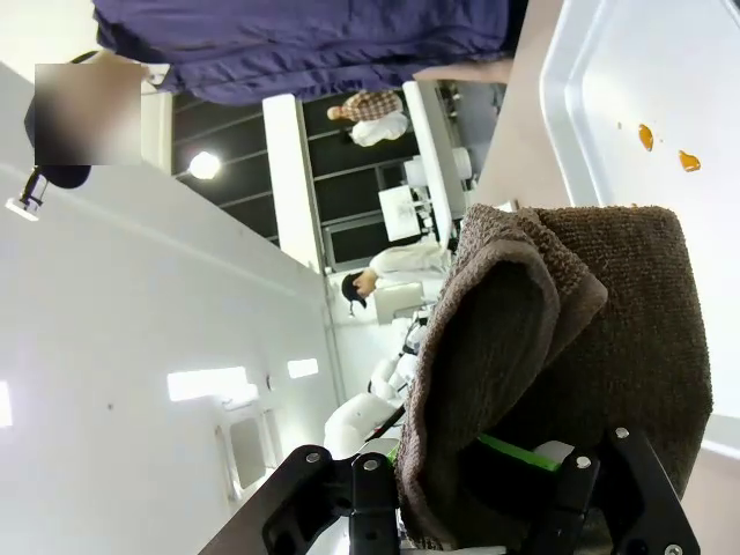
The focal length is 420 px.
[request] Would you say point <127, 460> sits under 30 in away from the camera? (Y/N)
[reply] N
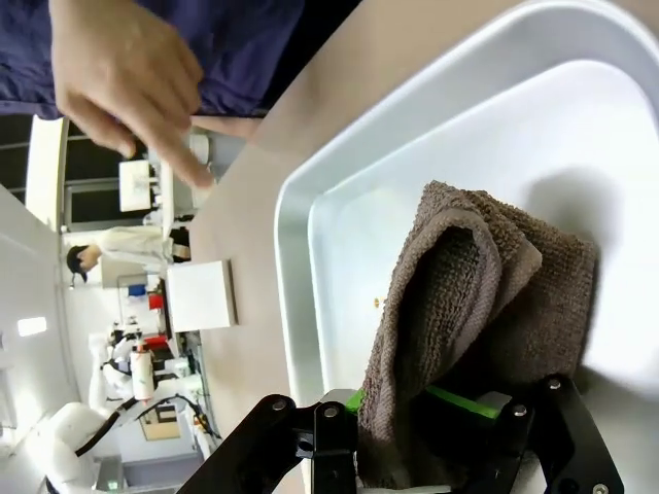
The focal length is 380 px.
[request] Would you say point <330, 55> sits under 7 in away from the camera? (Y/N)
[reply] N
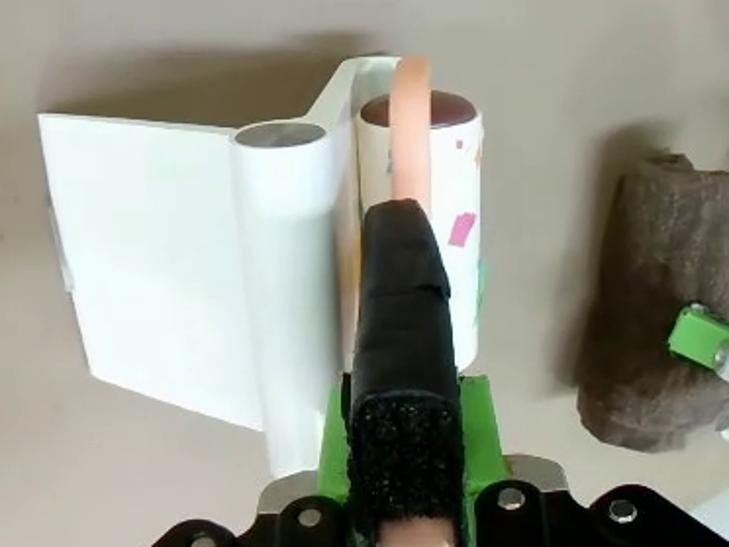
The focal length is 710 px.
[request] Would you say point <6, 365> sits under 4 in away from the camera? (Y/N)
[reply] N
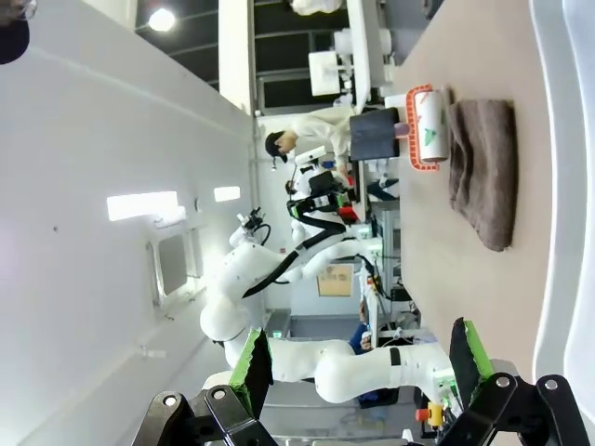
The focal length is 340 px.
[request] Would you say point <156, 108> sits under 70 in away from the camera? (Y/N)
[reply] N
